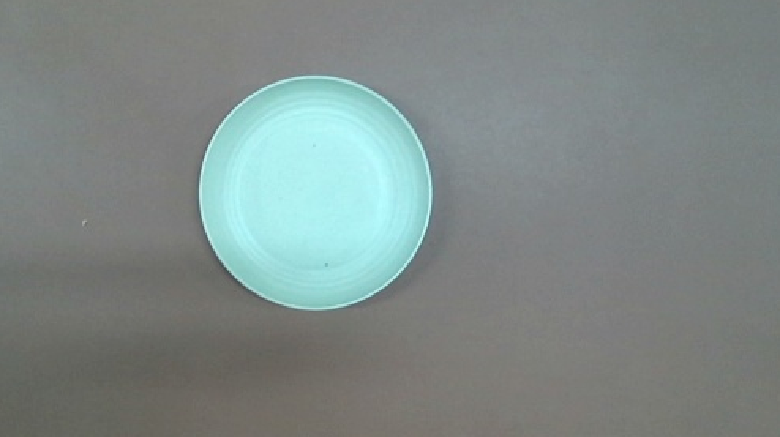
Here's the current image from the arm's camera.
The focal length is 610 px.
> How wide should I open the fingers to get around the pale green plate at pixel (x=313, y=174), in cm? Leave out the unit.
22.5
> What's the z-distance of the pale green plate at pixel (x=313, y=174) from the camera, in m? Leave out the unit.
0.608
